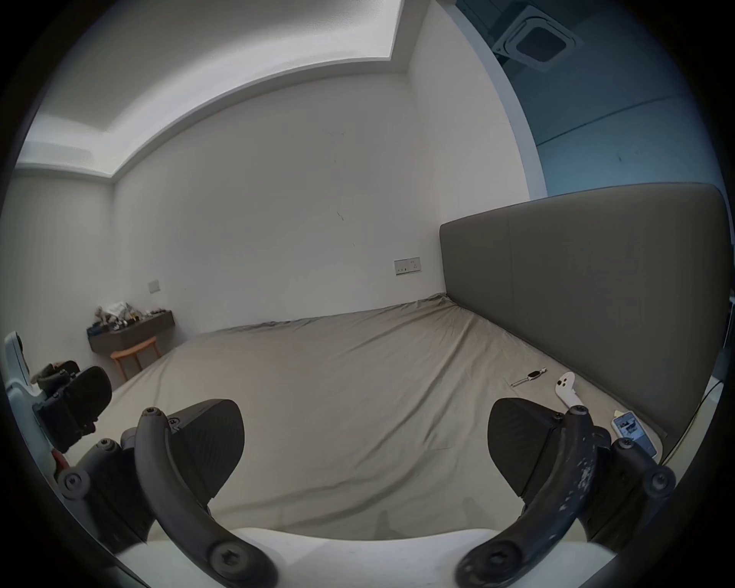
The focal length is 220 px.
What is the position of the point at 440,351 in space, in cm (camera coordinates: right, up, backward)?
(27.3, -21.2, -76.9)

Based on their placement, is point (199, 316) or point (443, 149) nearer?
point (443, 149)

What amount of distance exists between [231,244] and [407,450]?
1586 mm

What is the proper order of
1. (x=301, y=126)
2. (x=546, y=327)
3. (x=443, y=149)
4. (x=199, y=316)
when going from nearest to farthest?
(x=546, y=327), (x=443, y=149), (x=301, y=126), (x=199, y=316)

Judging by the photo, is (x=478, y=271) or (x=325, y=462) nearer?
(x=325, y=462)

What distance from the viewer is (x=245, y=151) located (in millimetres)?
1202

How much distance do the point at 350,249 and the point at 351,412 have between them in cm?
107.0

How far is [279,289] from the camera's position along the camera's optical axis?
1.420 metres

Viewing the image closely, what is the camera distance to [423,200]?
4.463 ft

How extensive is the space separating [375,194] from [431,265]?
0.611 m

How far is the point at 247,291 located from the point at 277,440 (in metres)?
1.225

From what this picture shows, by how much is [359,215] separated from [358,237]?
143 mm

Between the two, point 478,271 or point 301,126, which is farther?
point 301,126

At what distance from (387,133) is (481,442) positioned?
170.5cm

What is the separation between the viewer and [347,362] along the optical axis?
2.632 feet

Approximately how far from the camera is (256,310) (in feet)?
4.714

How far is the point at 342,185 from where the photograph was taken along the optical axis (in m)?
1.314

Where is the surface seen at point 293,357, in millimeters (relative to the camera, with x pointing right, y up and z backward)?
(-333, -281, -905)

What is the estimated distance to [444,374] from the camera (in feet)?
2.030

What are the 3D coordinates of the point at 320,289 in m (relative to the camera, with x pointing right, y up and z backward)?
(-0.321, 0.036, -1.439)

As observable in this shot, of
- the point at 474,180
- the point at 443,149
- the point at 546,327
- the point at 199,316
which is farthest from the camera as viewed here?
the point at 199,316

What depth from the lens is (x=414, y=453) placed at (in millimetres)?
364

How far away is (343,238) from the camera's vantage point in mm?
1385
